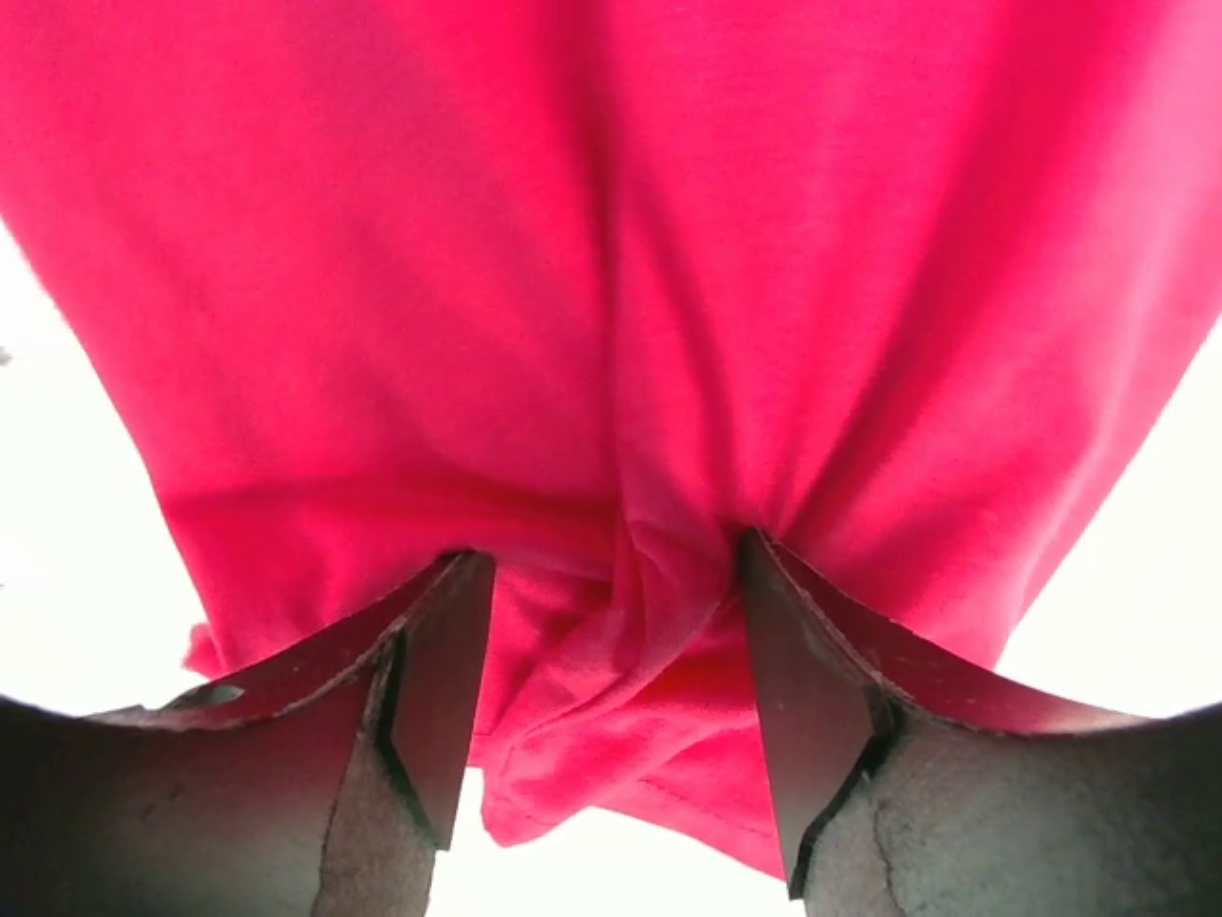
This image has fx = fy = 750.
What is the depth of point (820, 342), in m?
0.12
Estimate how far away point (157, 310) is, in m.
0.12
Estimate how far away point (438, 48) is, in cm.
10.1
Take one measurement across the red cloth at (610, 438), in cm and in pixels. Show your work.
Real size ≈ 18.1 cm
Edges: (134, 438), (1144, 438)
Apparent size = 1144 - 134 = 1010 px
